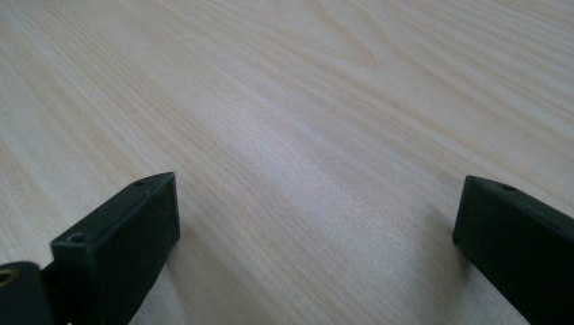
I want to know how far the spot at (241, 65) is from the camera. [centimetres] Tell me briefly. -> About 13.3 cm.
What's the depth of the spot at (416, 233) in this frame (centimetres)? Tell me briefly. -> Looks like 9.8 cm.
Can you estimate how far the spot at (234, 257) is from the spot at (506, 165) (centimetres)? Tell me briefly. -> 10.5 cm
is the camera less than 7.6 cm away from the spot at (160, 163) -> No
